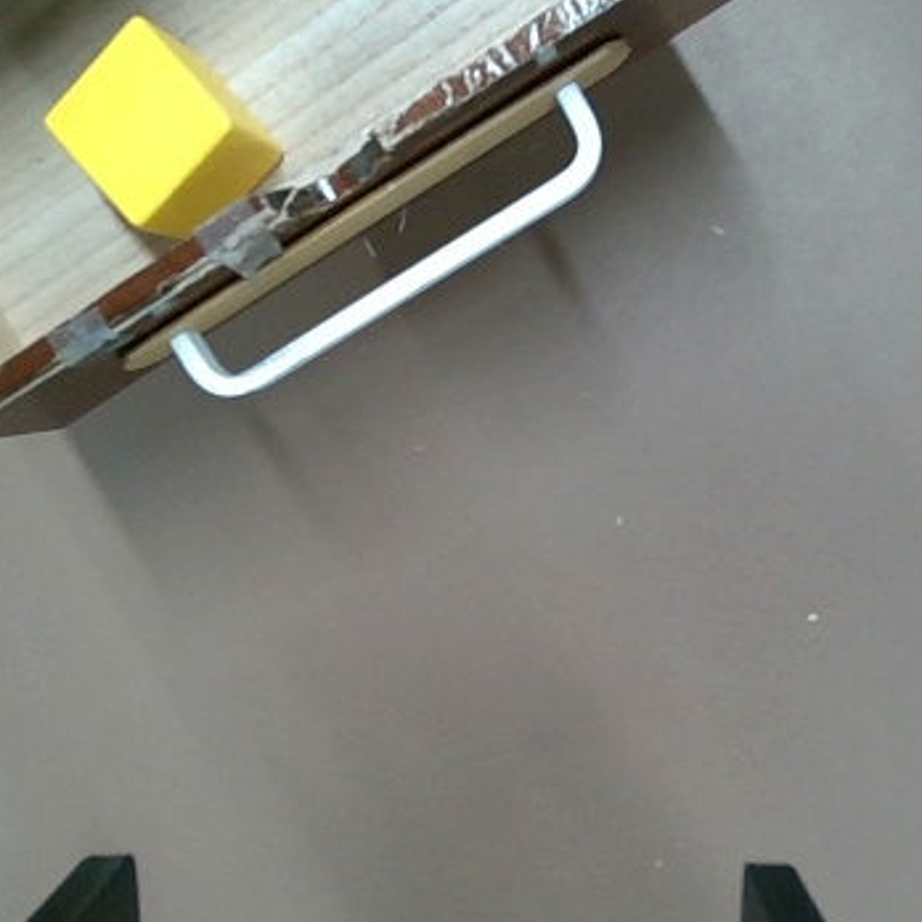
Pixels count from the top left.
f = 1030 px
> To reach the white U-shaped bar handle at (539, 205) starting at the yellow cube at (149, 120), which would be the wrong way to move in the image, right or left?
Left.
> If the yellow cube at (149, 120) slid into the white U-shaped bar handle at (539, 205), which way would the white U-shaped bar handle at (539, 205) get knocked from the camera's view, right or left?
Right.
